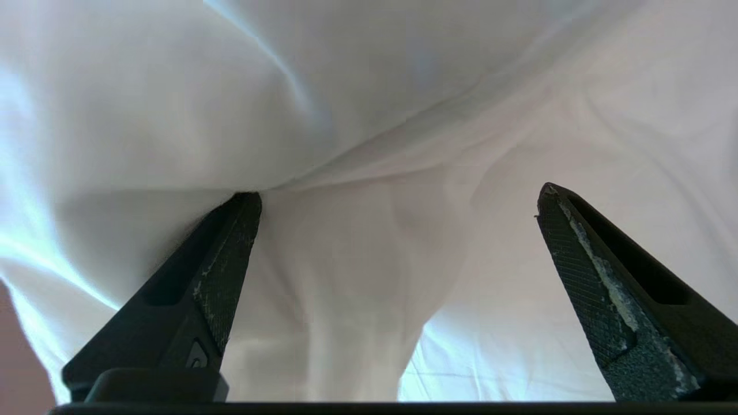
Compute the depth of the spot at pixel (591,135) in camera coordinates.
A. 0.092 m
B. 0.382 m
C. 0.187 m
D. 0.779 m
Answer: C. 0.187 m
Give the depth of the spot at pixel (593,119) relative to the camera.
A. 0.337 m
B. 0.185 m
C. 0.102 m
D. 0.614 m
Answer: B. 0.185 m
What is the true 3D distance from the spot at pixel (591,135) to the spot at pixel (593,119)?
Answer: 0.008 m
